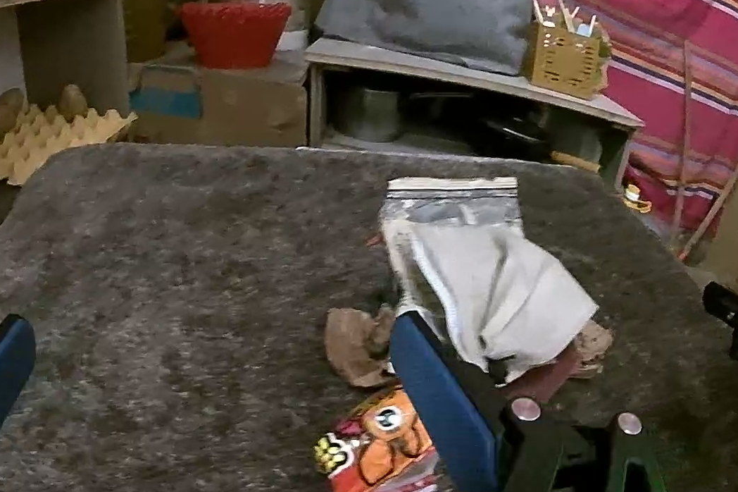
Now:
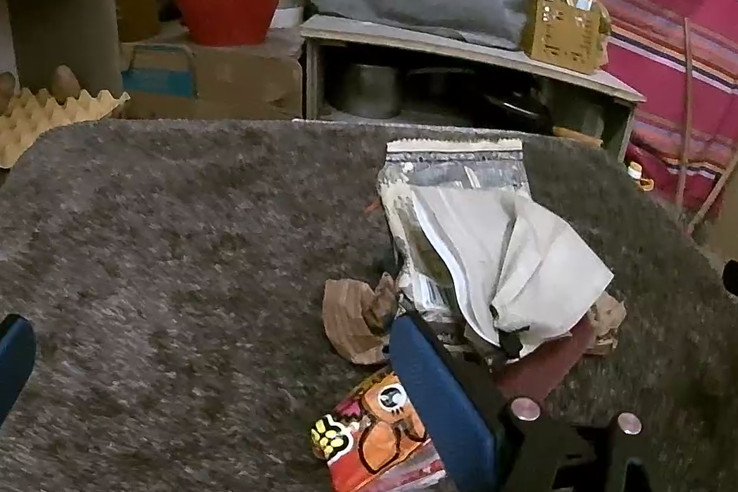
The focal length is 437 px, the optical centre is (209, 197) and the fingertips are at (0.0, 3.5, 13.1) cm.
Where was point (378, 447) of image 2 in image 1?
[375, 462]
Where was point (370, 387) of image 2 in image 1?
[369, 408]
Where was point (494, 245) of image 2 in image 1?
[485, 280]
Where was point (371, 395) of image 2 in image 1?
[369, 415]
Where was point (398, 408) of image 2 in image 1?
[393, 428]
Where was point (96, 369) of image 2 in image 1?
[112, 387]
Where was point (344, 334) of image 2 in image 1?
[345, 359]
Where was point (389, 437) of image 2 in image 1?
[384, 454]
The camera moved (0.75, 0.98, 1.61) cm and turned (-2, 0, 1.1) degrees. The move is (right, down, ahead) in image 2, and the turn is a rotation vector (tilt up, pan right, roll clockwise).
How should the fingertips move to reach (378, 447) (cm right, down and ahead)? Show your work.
Match in image 1: (375, 462)
Lens distortion: too large to triangulate
Depth by eye ≈ 13.6 cm
Right of the camera ≈ 6.4 cm
Down from the camera ≈ 9.4 cm
Offset = (right, down, depth) − fingertips = (6.4, 9.4, 13.6) − (0.0, 3.5, 13.1) = (6.4, 5.9, 0.5) cm
Between the fingers? no
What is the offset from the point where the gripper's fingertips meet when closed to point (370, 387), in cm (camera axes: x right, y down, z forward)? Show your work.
Match in image 1: (369, 408)
Lens distortion: too large to triangulate
Depth by eye ≈ 15.5 cm
Right of the camera ≈ 6.5 cm
Down from the camera ≈ 7.7 cm
Offset = (right, down, depth) − fingertips = (6.5, 7.7, 15.5) − (0.0, 3.5, 13.1) = (6.5, 4.2, 2.4) cm
Between the fingers? no
